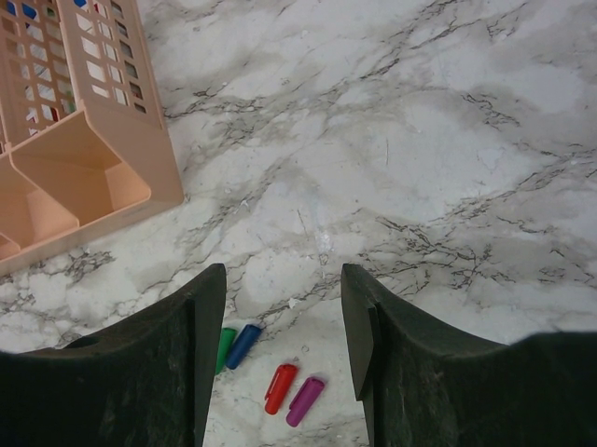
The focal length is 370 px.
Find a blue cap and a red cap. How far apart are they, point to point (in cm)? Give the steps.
Blue cap: at (244, 345), depth: about 29.5 cm
Red cap: at (279, 388), depth: about 28.2 cm
Difference across the image: about 4.1 cm
Depth difference = 29.5 - 28.2 = 1.3 cm
Straight-line distance = sqrt(difference across the image^2 + depth difference^2) = sqrt(4.1^2 + 1.3^2) = 4.3 cm
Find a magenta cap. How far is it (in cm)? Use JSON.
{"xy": [305, 400], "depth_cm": 27.6}
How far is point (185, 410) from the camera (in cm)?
9.2
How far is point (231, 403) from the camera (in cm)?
30.8
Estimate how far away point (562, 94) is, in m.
0.232
